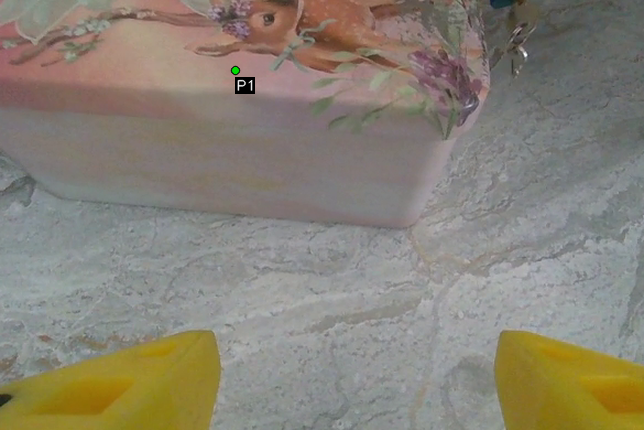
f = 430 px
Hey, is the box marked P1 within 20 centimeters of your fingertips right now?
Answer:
Yes.
